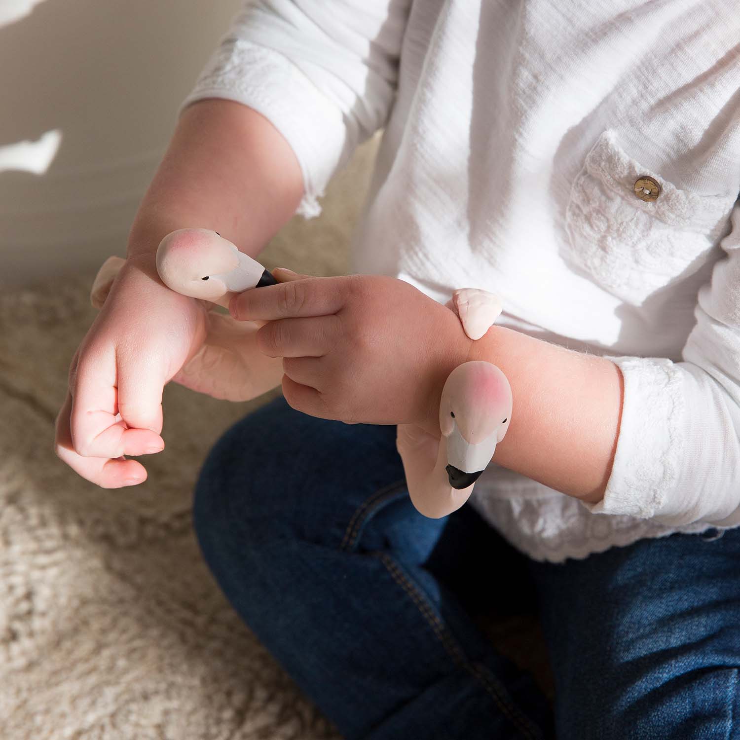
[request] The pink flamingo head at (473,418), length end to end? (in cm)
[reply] Somewhere around 5cm.
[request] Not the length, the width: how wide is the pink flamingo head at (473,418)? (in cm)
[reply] Roughly 3cm.
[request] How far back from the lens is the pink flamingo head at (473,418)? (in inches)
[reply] Somewhere near 19in.
